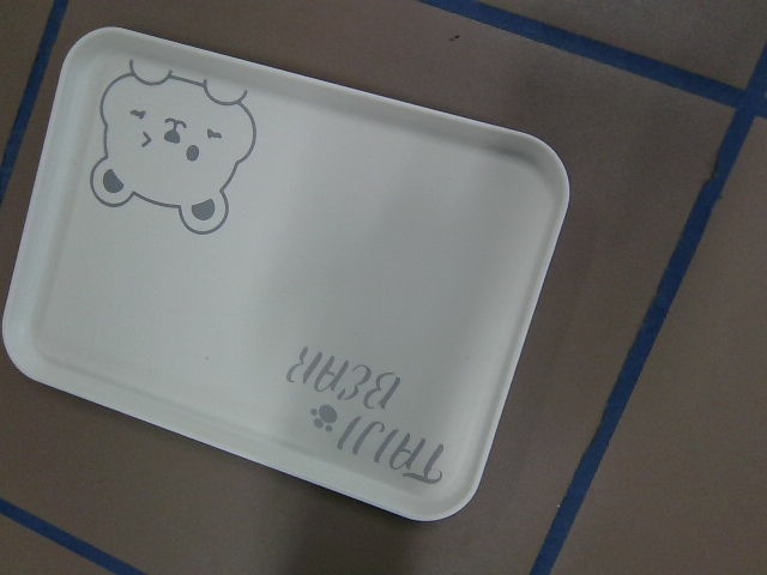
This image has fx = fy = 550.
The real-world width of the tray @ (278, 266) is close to 0.307 m.
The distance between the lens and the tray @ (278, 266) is 0.329 m.
